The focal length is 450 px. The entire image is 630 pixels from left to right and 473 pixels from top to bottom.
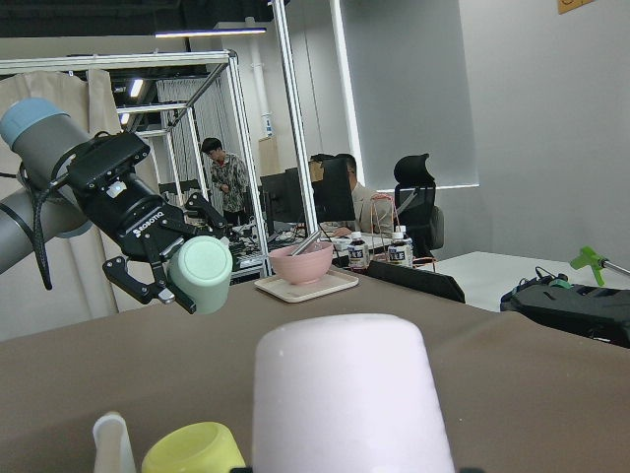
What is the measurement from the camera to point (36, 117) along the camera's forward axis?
0.52 meters

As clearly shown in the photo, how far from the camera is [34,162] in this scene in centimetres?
51.6

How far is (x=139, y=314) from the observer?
127.6 centimetres

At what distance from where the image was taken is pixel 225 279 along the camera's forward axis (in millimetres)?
502

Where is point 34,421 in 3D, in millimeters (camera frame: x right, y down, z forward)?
(-443, 293, 713)

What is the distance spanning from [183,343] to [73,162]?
0.60 meters

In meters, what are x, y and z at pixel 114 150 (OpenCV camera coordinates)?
(-0.206, -0.086, 0.464)

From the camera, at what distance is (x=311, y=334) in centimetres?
13.2

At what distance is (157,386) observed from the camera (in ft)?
2.54

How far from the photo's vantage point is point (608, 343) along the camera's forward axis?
2.205 feet

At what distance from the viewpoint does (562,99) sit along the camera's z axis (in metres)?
2.74

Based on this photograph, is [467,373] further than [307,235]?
No

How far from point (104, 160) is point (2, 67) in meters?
1.58

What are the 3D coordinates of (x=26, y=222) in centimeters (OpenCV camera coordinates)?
(-34.2, -1.5, 53.6)

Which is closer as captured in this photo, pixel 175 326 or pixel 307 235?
pixel 175 326

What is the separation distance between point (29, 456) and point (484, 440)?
58.7 centimetres

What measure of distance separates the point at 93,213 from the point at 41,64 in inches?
60.75

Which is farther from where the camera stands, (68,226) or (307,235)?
(307,235)

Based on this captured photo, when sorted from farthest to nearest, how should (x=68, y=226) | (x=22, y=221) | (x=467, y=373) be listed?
(x=467, y=373)
(x=68, y=226)
(x=22, y=221)

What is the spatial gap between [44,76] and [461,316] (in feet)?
5.56

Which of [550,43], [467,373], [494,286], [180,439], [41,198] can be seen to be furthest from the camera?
[550,43]

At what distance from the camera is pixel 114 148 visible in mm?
465

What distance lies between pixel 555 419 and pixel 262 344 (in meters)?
0.50
